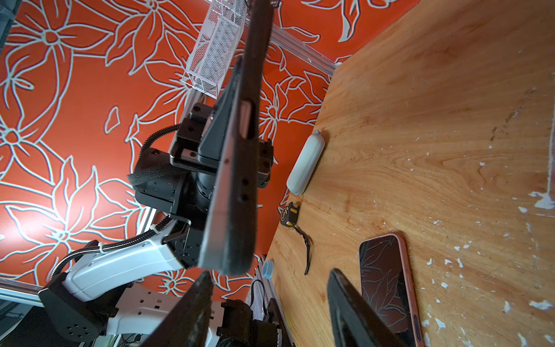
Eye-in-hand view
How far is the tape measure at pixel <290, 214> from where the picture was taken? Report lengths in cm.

about 57.6 cm

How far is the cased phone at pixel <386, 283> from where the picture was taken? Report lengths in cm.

about 25.4 cm

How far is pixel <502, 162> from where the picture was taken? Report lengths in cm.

about 19.7 cm

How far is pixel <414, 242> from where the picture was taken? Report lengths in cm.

about 24.9 cm

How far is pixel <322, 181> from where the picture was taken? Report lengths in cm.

about 52.8 cm

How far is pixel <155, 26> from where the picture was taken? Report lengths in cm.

about 63.6 cm

